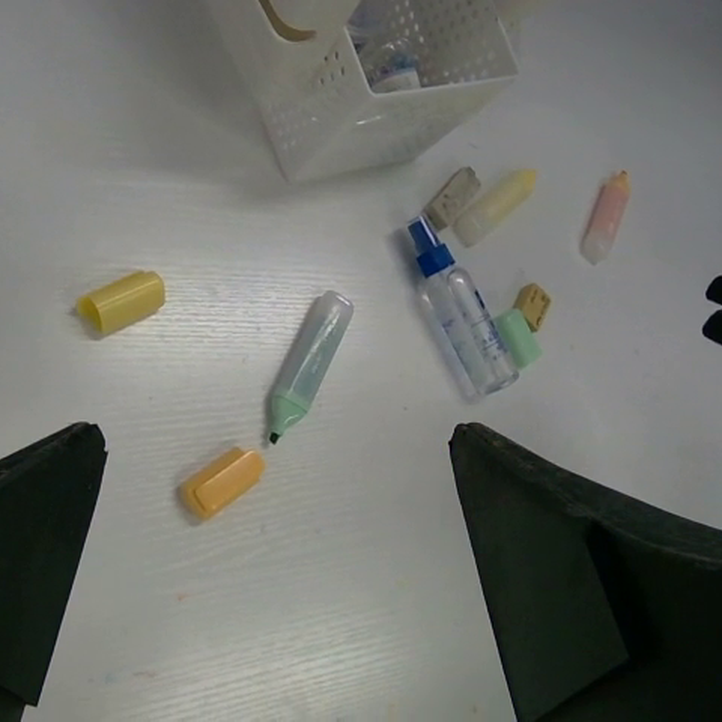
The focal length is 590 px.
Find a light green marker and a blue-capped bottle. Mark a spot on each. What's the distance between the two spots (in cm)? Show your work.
Light green marker: at (327, 322), depth ≈ 36.4 cm
Blue-capped bottle: at (453, 297), depth ≈ 39.7 cm
Offset in the image plane ≈ 8.9 cm
Depth offset = 39.7 - 36.4 = 3.3 cm
Distance = sqrt(offset in the image plane^2 + depth offset^2) = sqrt(8.9^2 + 3.3^2) = 9.5 cm
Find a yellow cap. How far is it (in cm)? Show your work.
Position in the image: (125, 301)
Edge pixels: (86, 320), (162, 285)
Apparent size = sqrt((162 - 86)^2 + (320 - 285)^2) = 84 px
Real size ≈ 4.4 cm
Distance from the camera = focal length * real size / apparent size = 590 * 4.4 / 84 = 30.9 cm
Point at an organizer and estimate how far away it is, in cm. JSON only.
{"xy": [330, 127], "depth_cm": 32.5}
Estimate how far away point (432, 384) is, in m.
0.403
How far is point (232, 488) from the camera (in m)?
0.315
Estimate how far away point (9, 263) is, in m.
0.300
